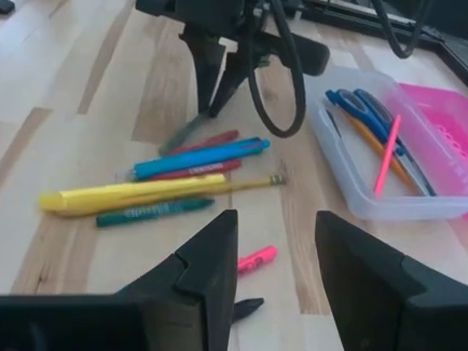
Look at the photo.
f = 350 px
Viewed through the wrist-mounted camera, the black pen located at [247, 306] is displaced vertically from the gripper's boresight by 10.7 cm down.
The forward offset of the pink marker located at [263, 256] from the gripper's fingertips along the approach axis is 11.6 cm.
From the hand's current position, the green pen located at [143, 213] is to the left.
Relative to the jaws, the side-to-side position of the black pen located at [247, 306] is 0.9 cm left.
Along where the gripper points, the separation between its tips and the black pen located at [247, 306] is 8.1 cm.
